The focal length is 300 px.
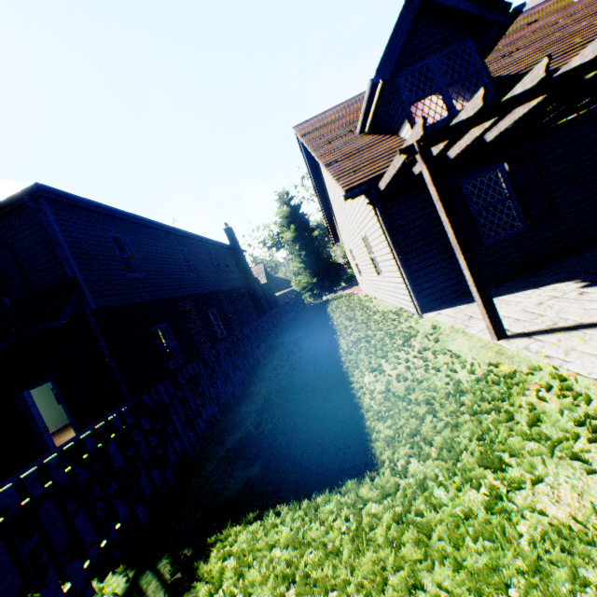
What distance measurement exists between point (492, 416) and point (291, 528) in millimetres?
2110

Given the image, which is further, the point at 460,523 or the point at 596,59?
the point at 596,59

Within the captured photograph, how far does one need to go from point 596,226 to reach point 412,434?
7.58 meters

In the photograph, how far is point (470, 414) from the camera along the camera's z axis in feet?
9.87

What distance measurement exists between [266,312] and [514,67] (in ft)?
65.7

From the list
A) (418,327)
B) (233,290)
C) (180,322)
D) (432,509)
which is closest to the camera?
(432,509)

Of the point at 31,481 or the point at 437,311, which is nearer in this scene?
the point at 31,481

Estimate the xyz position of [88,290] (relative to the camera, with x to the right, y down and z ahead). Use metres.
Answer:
(-5.78, -0.22, 8.20)

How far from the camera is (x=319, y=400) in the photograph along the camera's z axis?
496cm

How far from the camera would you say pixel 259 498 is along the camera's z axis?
3.17 metres

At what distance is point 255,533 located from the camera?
2656 millimetres

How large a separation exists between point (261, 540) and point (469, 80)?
34.1ft

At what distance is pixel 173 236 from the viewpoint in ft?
49.0

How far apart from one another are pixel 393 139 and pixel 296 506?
852cm

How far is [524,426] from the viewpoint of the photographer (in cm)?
260

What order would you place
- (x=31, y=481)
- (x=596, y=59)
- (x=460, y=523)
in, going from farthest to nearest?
(x=596, y=59) > (x=31, y=481) > (x=460, y=523)

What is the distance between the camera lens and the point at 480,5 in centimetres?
649

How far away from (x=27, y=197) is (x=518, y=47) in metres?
14.7

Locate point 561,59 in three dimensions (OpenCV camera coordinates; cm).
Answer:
(664, -605, 755)

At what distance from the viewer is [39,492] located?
2545 mm

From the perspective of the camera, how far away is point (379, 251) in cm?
858

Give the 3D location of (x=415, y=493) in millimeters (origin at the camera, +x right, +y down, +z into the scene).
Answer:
(925, 1543, 2357)

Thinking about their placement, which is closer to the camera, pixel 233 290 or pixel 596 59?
pixel 596 59
